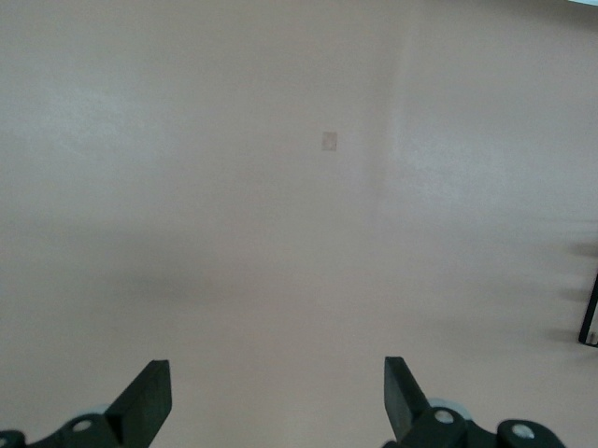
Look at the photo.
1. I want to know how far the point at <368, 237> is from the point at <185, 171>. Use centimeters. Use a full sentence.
A straight line from the point at <368, 237> to the point at <185, 171> would be 31.2cm long.
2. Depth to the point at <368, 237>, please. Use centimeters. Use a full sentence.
Relative to the camera, the point at <368, 237> sits at a depth of 59.2cm.
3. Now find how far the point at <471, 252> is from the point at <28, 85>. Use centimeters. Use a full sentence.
The distance from the point at <28, 85> to the point at <471, 252> is 75.0cm.
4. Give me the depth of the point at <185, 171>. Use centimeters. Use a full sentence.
The range from the camera to the point at <185, 171> is 57.2cm.
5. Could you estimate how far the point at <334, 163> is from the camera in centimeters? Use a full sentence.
The point at <334, 163> appears at a camera distance of 57.9cm.
